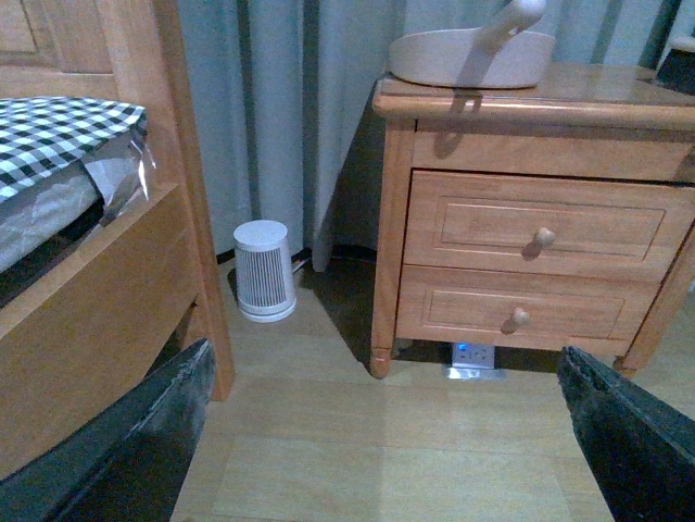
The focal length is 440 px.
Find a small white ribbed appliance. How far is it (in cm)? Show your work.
Position in the image: (263, 273)
Edges: (261, 219), (268, 322)
Apparent span = sqrt((268 - 261)^2 + (322 - 219)^2) = 103 px
Real span ≈ 22.0 cm
Depth = focal length * real span / apparent span = 440 * 22.0 / 103 = 94.0 cm
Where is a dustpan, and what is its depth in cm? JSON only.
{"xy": [472, 60], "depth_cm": 52.6}
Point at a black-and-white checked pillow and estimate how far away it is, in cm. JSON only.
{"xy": [60, 121], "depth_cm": 39.4}
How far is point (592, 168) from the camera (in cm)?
54.1
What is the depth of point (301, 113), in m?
0.875
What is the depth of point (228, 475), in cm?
63.6
